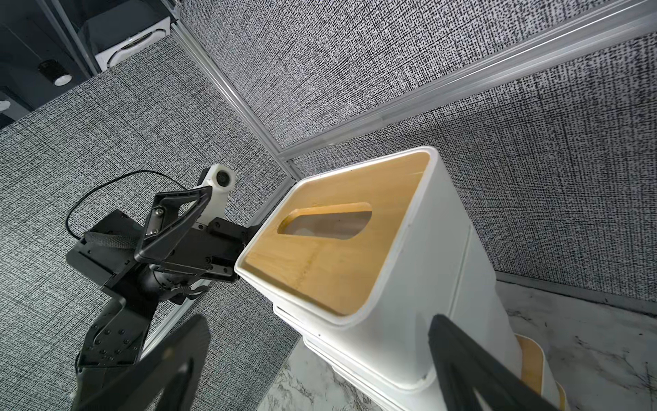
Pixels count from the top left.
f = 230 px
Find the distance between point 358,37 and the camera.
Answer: 0.40 m
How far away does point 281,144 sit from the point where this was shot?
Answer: 0.84 m
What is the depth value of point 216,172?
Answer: 0.30 m
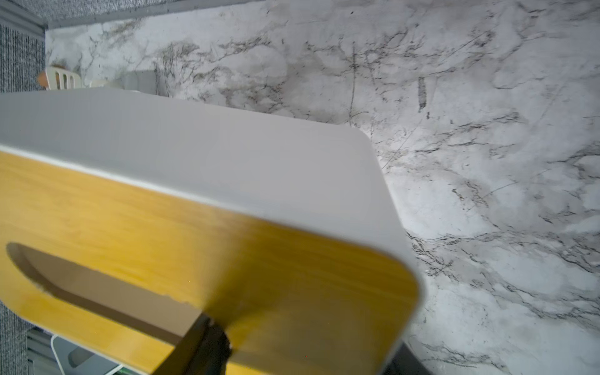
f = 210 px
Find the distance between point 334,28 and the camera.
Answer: 0.33 m
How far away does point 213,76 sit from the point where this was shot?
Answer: 0.39 m
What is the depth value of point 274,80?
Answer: 0.35 m
